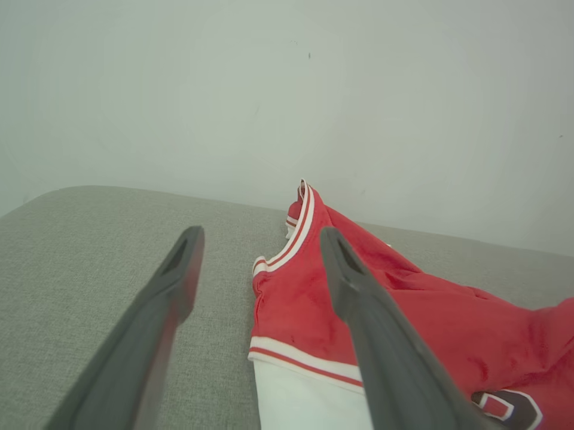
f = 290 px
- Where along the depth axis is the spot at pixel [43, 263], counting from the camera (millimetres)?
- About 262 mm.
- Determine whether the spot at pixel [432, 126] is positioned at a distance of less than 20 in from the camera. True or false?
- False.
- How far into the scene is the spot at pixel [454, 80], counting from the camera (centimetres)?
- The spot at pixel [454, 80] sits about 61.3 cm away.
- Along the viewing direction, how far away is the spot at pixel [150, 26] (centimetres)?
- I'd estimate 52.4 cm.
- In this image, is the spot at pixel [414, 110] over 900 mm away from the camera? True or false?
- False.
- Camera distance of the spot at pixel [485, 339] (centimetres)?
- 24.6 cm, roughly.
